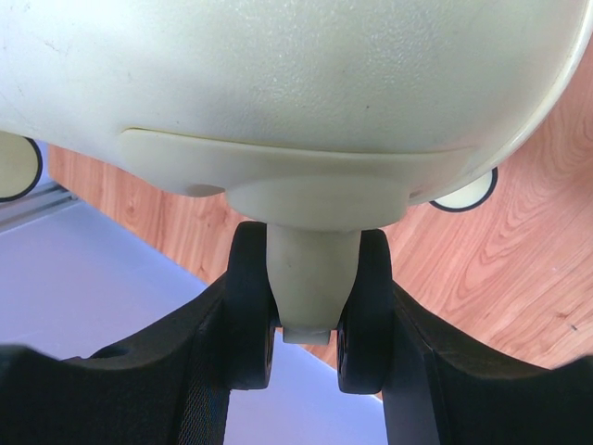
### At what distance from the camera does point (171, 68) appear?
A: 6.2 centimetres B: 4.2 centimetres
A

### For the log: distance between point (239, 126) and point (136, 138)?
1.9 centimetres

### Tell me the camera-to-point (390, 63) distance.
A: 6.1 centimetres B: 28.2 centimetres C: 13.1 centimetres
A

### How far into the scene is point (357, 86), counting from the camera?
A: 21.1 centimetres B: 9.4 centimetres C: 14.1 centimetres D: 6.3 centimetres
D

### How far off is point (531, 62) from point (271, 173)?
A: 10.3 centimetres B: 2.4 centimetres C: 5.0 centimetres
C

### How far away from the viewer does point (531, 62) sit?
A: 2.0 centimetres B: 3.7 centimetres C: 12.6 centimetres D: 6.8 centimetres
D

